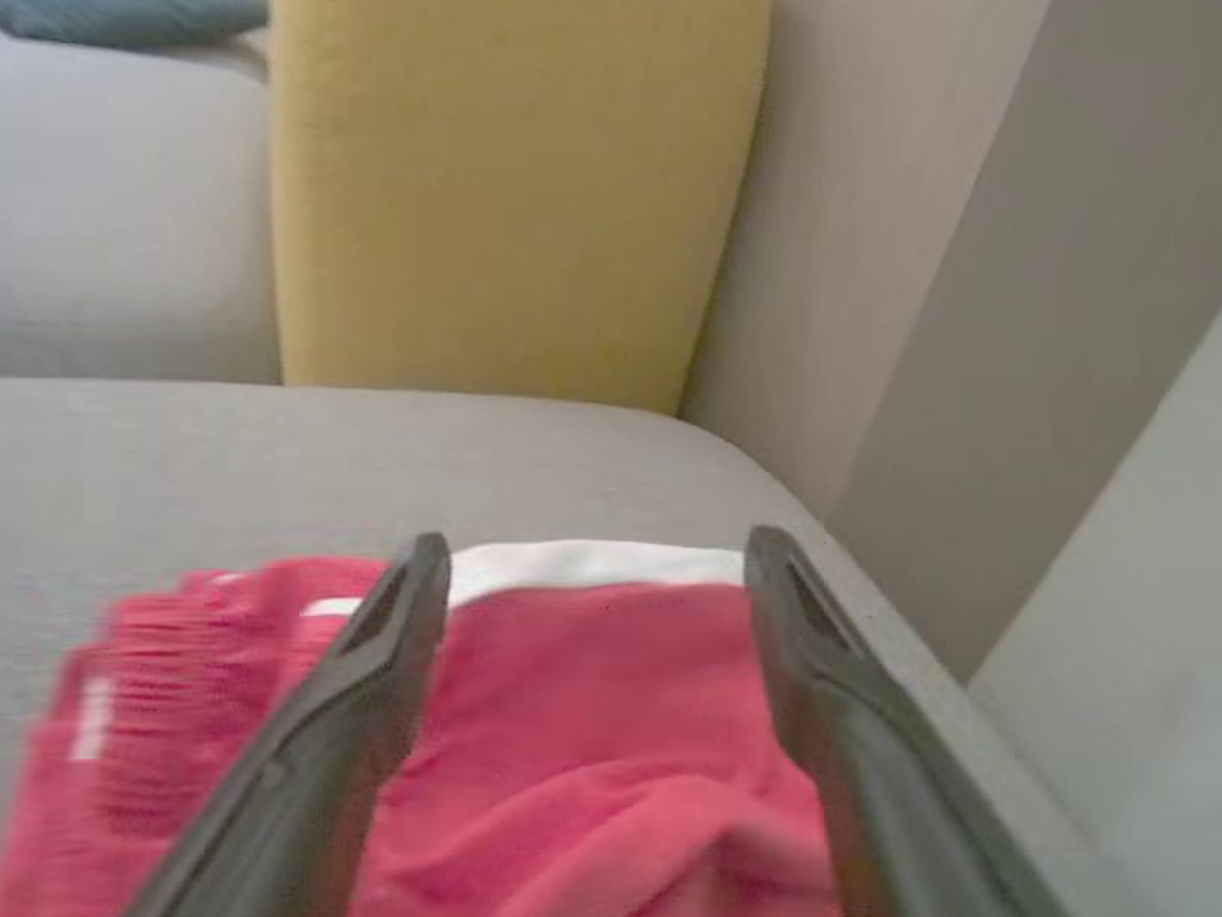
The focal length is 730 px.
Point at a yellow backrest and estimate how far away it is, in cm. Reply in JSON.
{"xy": [511, 140], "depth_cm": 44.0}
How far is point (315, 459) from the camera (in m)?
0.331
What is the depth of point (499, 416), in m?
0.424
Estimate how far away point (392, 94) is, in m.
0.414
